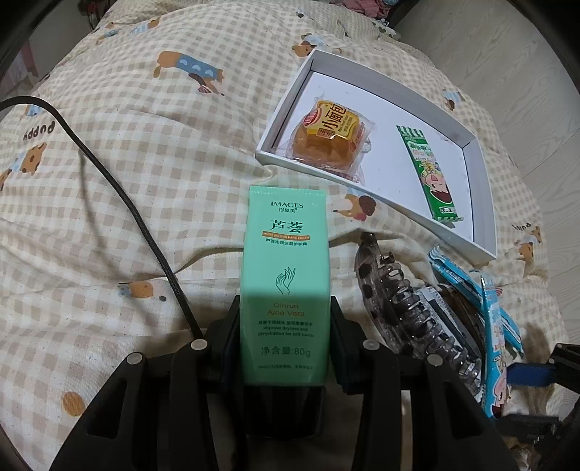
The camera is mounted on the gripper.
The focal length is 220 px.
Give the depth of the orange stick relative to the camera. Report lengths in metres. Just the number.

Not in the image

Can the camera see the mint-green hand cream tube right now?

Yes

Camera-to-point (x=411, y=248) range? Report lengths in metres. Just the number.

0.150

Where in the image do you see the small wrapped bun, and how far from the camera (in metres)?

(x=329, y=140), 0.148 m

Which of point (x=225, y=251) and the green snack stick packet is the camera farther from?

green snack stick packet

